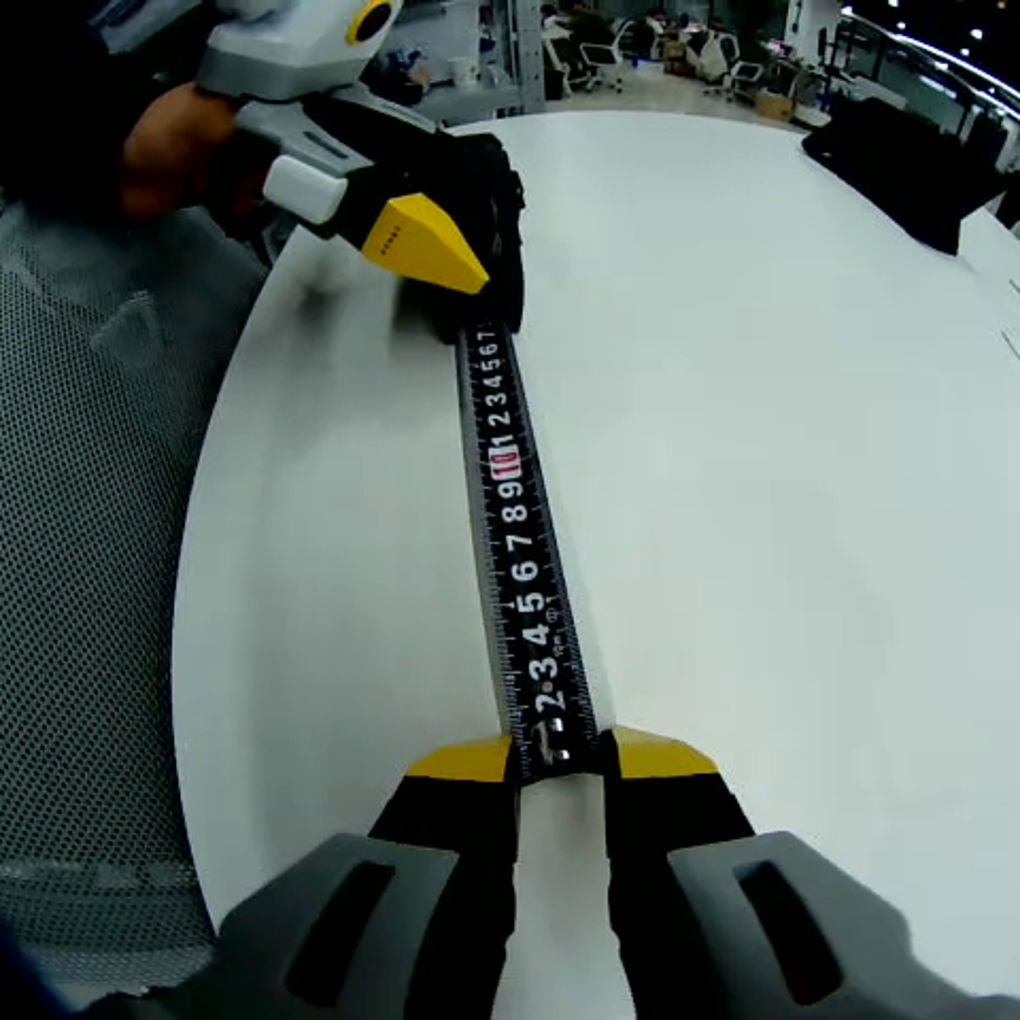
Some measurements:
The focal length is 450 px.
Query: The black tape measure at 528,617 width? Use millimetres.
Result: around 24 mm
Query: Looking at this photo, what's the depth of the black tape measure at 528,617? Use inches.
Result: around 5 in
